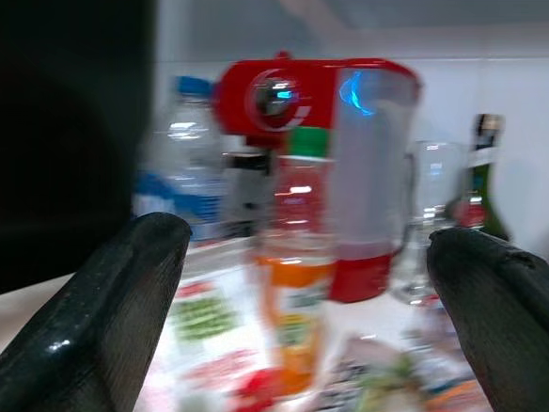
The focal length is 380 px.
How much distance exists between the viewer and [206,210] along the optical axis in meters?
0.280

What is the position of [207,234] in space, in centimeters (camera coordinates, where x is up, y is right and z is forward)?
(-2.1, -5.0, 28.6)

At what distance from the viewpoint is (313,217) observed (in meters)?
0.255

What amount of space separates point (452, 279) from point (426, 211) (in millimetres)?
447

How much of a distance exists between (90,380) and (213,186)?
228 millimetres

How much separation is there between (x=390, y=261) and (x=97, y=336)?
1.569ft

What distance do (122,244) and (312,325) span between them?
0.213 m

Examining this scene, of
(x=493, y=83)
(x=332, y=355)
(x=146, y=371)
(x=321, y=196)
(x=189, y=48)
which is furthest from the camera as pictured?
(x=189, y=48)

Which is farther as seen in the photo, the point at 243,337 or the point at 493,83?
the point at 493,83

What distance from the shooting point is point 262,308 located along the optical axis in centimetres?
24.0

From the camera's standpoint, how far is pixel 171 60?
2.814 feet

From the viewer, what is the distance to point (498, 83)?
0.557m

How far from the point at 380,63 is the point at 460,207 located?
8.02 inches

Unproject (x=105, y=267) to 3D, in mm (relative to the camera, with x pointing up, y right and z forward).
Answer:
(-11, -29, 67)

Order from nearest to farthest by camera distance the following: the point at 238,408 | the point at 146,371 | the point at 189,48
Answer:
the point at 146,371
the point at 238,408
the point at 189,48

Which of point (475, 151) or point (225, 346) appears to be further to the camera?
point (475, 151)

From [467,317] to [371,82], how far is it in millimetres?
392

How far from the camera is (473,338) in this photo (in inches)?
3.21

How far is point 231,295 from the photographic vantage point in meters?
0.219

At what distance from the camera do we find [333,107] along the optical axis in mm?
438

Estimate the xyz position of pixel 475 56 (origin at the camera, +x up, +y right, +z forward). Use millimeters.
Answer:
(227, 305, 567)

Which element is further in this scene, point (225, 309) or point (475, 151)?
point (475, 151)

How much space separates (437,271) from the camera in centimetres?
9.5
